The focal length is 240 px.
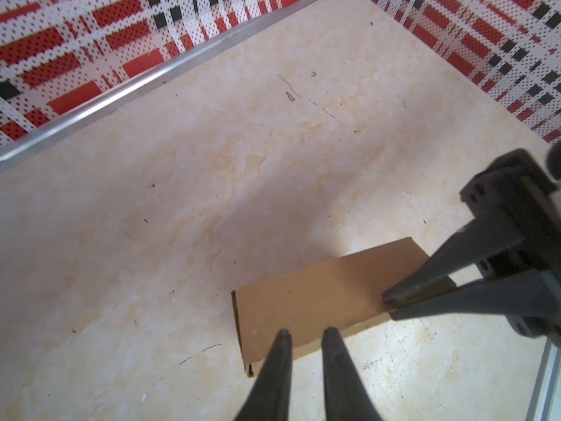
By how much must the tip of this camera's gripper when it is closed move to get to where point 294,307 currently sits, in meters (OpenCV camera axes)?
(0.000, 0.008, 0.059)

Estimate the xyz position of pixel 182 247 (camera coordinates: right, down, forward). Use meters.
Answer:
(-0.125, 0.045, 0.325)

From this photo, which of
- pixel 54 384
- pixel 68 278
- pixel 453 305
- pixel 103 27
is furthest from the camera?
pixel 103 27

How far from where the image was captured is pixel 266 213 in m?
0.350

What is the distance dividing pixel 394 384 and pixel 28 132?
1.977 feet

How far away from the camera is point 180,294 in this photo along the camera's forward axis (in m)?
0.306

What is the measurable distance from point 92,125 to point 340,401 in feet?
1.485

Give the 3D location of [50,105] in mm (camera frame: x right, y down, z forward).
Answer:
(-334, -145, 388)

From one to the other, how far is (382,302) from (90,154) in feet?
1.337

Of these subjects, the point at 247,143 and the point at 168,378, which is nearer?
the point at 168,378

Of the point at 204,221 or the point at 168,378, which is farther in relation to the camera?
the point at 204,221

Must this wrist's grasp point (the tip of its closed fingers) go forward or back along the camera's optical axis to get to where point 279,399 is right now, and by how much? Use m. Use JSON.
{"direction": "back", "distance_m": 0.031}

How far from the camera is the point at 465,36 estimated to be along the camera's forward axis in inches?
20.03

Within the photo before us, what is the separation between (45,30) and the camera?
330mm

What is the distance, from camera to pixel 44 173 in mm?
344

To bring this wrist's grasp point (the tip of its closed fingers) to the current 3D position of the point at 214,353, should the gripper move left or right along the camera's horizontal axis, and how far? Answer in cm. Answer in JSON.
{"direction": "left", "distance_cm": 8.5}

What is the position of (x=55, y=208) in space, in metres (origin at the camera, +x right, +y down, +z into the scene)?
(-0.278, -0.002, 0.330)

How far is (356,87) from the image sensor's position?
0.454m

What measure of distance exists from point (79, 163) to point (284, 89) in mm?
325

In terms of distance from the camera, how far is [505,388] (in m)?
0.294

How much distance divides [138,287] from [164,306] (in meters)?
0.038

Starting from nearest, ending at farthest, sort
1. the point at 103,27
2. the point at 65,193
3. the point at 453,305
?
the point at 453,305 < the point at 65,193 < the point at 103,27

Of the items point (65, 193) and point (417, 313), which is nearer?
point (417, 313)

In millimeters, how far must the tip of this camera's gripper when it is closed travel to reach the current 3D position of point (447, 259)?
95

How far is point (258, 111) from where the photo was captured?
16.18 inches

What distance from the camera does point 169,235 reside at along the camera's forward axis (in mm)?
329

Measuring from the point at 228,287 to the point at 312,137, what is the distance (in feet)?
0.850
